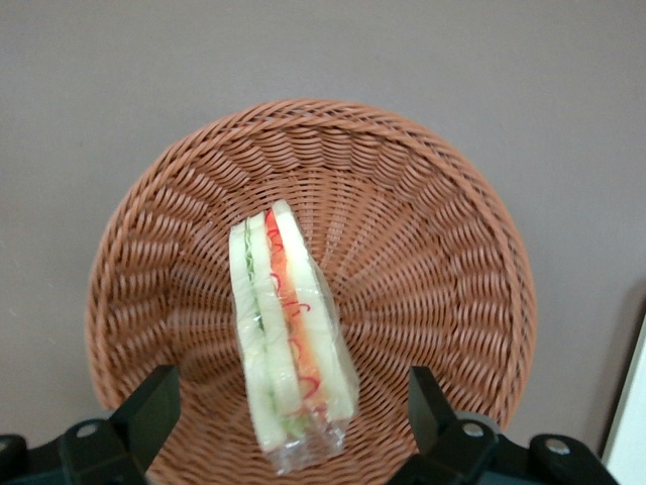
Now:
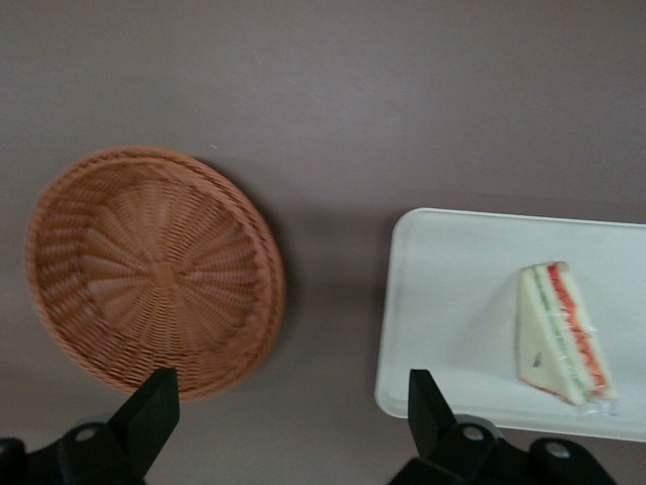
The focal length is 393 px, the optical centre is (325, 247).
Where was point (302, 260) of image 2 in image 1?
hidden
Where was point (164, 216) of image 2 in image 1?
[331, 226]
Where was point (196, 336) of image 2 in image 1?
hidden
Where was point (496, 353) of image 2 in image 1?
out of view
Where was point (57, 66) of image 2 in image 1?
out of view
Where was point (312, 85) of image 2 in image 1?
[576, 87]
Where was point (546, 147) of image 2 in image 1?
out of view
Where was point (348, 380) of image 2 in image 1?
out of view
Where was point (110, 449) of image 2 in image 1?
on the gripper
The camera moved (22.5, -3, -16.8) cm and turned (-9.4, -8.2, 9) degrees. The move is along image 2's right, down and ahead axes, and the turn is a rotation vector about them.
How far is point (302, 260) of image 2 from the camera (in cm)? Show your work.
In image 1: hidden, so can't triangulate
Depth by eye: about 46.2 cm
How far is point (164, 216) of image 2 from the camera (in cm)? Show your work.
In image 1: (331, 226)
Lens distortion: small
Without the rotation = (331, 226) rotated by (9.4, 8.2, -9) degrees = (380, 154)
Shift in x = 380 - 164 = 216 px
Pixels from centre = 380 - 325 = 55 px
Depth = (focal length * move right - pixels from centre * move ahead) / shift = (393 * 22.5 - 55 * (-16.8)) / 216 = (8842.5 - (-924)) / 216 = 9766.5 / 216 = 45.2 cm
